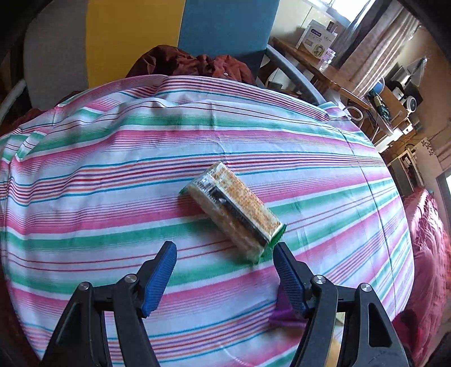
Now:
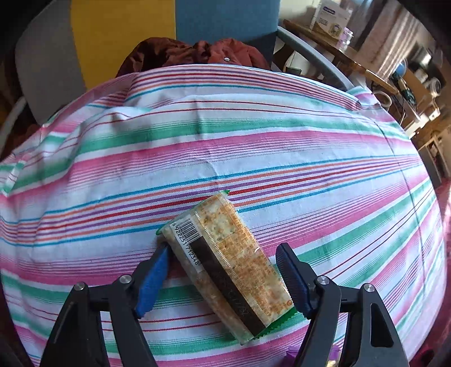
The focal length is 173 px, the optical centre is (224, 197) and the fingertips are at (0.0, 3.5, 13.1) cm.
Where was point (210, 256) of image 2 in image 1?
[224, 195]
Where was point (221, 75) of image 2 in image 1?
[225, 88]
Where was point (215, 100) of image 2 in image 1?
[223, 105]
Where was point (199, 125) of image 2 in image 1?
[212, 120]
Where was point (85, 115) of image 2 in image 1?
[117, 99]
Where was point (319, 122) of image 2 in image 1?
[291, 126]
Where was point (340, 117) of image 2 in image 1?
[309, 125]
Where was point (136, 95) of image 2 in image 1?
[166, 92]
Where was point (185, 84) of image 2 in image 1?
[200, 90]
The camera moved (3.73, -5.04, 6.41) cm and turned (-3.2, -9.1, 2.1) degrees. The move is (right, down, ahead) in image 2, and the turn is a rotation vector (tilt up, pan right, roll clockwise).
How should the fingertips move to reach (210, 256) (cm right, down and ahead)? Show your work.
Same point in image 1: (224, 195)
Lens distortion: small
Corrected for the turn = (224, 195) rotated by (3.2, 9.1, -2.1) degrees = (251, 185)
Disparity in y = 185 - 256 = -71 px
Pixels from centre = 185 - 197 = -12 px
Depth = (focal length * move down - pixels from centre * move ahead) / disparity = (173 * (-5.04) - (-12) * 6.41) / (-71) = (-871.92 - (-76.92)) / (-71) = -795 / (-71) = 11.2 cm
Right of the camera ~ -0.9 cm
Down from the camera ~ 4.0 cm
Offset = (right, down, depth) - fingertips = (-0.9, 4.0, 11.2) - (0.0, 3.5, 13.1) = (-0.9, 0.5, -1.9) cm
If I closed now, would that point be between the fingertips? yes
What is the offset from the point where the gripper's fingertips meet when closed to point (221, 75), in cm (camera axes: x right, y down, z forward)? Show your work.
Same point in image 1: (225, 88)
Lens distortion: large, but it mostly cancels out here
Corrected for the turn = (225, 88) rotated by (3.2, 9.1, -2.1) degrees = (249, 72)
Disparity in x = 249 - 221 = 28 px
Pixels from centre = 249 - 224 = 25 px
Depth = (focal length * move right - pixels from centre * move ahead) / disparity = (173 * 3.73 - 25 * 6.41) / 28 = (645.29 - 160.25) / 28 = 485.04 / 28 = 17.3 cm
Right of the camera ~ -0.3 cm
Down from the camera ~ -14.8 cm
Offset = (right, down, depth) - fingertips = (-0.3, -14.8, 17.3) - (0.0, 3.5, 13.1) = (-0.3, -18.3, 4.2) cm
If I closed now, would that point be between the fingertips? no
